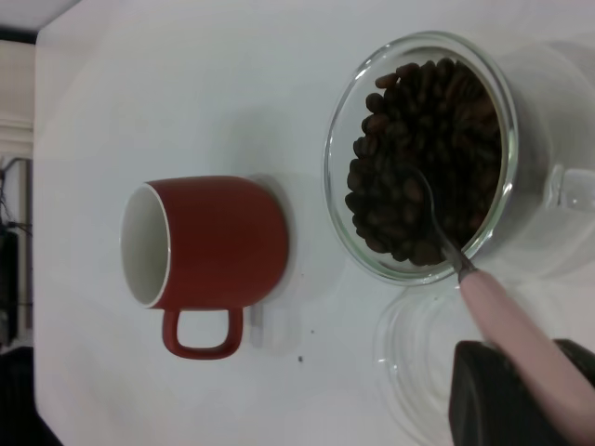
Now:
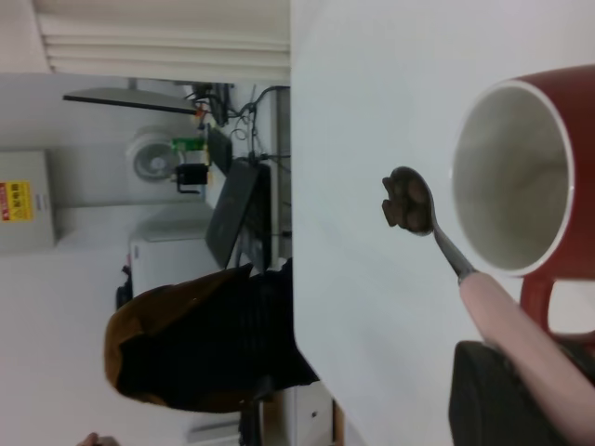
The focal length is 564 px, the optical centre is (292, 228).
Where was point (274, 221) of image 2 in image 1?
[21, 290]
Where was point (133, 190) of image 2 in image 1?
out of view
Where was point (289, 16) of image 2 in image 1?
[32, 98]
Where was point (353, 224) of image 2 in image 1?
[86, 286]
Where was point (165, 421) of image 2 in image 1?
out of view
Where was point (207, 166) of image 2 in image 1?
out of view
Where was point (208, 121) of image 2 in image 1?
out of view
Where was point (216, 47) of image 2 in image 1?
out of view
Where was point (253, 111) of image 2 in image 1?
[1, 178]
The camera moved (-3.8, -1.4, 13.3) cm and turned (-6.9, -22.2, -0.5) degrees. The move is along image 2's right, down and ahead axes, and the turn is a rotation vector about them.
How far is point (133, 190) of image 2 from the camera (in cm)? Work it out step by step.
Match in image 1: out of view, so can't triangulate
Depth: about 322.0 cm
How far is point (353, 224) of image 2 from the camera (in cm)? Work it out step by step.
Match in image 1: (86, 286)
Lens distortion: small
Corrected for the turn = (86, 286) rotated by (6.9, 22.2, 0.5) degrees = (314, 215)
Parallax in x = 314 - 353 = -39 px
Pixels from centre = 314 - 292 = 22 px
Depth = (focal length * move right - pixels from centre * move ahead) / parallax = (564 * (-3.8) - 22 * 13.3) / (-39) = (-2143.2 - 292.6) / (-39) = -2435.8 / (-39) = 62.5 cm
